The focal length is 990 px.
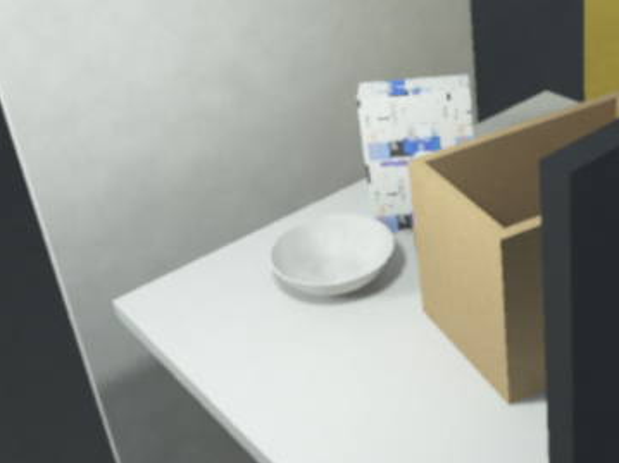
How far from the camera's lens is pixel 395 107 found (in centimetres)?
130.3

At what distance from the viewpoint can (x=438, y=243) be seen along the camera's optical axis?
3.708 ft

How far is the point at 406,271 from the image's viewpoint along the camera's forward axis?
1.33m

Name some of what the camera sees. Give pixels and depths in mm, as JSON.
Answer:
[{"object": "bowl", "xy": [331, 253], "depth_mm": 1383}, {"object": "box", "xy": [407, 135], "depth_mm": 1323}]

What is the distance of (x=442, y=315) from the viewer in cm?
119.5

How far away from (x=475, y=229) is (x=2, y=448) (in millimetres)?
1825

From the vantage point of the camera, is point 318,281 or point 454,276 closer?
point 454,276

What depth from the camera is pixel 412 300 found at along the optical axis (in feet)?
4.19

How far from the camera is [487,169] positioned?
1172mm

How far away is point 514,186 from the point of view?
120.1 centimetres

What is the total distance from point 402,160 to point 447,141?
68mm

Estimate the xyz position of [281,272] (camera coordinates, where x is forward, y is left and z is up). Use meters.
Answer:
(1.322, 0.036, -0.055)

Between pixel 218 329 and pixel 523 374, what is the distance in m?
0.41

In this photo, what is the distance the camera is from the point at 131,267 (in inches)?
63.57

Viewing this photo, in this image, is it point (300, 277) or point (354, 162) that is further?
point (354, 162)

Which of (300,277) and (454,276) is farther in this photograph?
(300,277)

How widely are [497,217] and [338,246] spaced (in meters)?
0.26

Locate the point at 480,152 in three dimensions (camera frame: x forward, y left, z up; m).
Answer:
(1.156, -0.202, 0.094)
